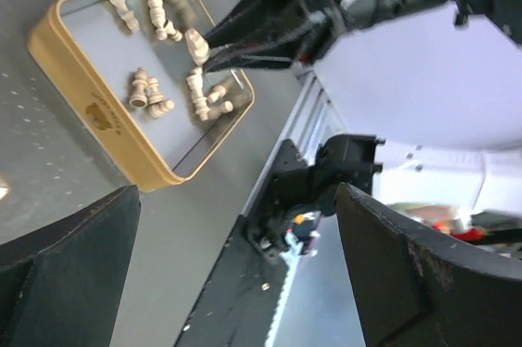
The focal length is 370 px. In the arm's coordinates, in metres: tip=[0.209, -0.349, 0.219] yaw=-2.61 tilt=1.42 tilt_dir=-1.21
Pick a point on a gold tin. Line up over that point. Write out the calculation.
Gold tin: at (103, 118)
Going straight down, the gripper lands at: (40, 253)
Offset right in the image ≈ 0.015 m
Offset up in the image ≈ 0.113 m
Image right, in the arm's axes = (cos(yaw), sin(yaw)) = (cos(-2.61), sin(-2.61)) = (-0.862, -0.507)
Image up, in the arm's axes = (-sin(yaw), cos(yaw)) = (0.507, -0.862)
Move = offset right × image right + offset up × image up = 0.015 × (-0.862, -0.507) + 0.113 × (0.507, -0.862) = (0.044, -0.105) m
Goal = tip + move = (0.209, -0.349) + (0.044, -0.105) = (0.253, -0.454) m
Length of the move = √(0.044² + (-0.105)²) = 0.114 m
Lined up before moving (within 0.02 m)? 0.114 ≥ 0.02, so no
